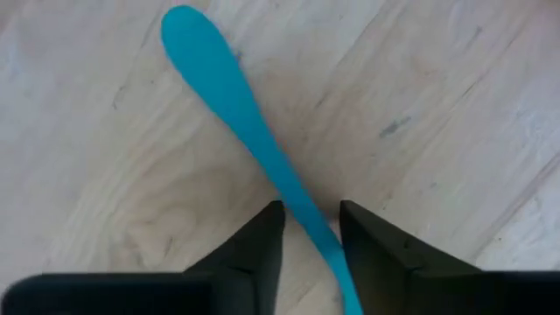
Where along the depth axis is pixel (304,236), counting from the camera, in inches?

4.4 inches

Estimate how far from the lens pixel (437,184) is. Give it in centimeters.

11.3 centimeters

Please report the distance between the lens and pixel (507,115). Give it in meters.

0.109 meters

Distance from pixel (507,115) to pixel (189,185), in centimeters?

12.4 centimeters

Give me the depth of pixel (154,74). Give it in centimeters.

9.3 centimeters

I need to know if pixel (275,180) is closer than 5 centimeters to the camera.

no

